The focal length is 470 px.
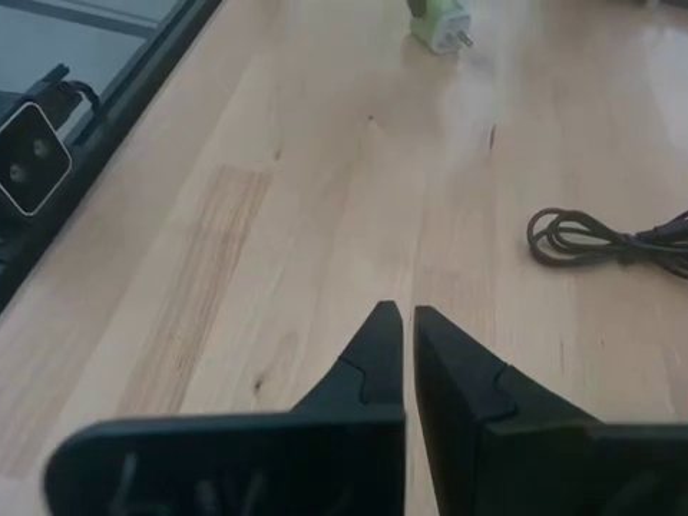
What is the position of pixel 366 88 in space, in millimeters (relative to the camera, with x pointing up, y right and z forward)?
(126, 17, 346)

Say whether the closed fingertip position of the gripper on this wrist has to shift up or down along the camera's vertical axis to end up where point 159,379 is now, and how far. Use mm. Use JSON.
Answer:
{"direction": "down", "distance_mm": 35}

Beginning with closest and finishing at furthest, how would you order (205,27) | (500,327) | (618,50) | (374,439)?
1. (374,439)
2. (500,327)
3. (205,27)
4. (618,50)

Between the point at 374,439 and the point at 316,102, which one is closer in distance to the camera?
the point at 374,439

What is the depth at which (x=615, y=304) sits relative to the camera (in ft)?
0.842

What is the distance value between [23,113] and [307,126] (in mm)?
155

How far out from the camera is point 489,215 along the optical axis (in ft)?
0.938

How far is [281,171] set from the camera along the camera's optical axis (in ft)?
0.959

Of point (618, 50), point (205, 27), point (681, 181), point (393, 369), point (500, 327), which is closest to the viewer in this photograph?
point (393, 369)

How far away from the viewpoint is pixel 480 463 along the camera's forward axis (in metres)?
0.063

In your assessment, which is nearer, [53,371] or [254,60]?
[53,371]

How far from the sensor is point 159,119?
1.017 ft

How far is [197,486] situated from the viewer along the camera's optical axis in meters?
0.038

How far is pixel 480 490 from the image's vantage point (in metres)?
0.063

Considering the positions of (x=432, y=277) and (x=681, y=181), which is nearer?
(x=432, y=277)

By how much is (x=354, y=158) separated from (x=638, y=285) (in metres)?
0.191

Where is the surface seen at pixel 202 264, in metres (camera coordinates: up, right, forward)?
(-0.003, -0.073, 0.250)

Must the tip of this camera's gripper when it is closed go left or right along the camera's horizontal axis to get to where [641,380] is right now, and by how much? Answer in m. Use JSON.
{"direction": "right", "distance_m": 0.136}

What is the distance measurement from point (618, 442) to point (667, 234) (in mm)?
293

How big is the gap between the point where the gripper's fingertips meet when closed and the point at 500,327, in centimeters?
15.0

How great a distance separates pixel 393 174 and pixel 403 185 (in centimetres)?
1.1

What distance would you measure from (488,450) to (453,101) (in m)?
0.327

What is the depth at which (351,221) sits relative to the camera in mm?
275

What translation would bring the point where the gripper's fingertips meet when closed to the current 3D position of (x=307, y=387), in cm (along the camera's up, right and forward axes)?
(-4.1, -3.5, 10.9)

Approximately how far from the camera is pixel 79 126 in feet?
0.953

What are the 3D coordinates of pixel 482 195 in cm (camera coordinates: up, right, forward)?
(4.0, 8.9, 29.5)

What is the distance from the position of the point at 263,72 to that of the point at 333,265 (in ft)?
0.572
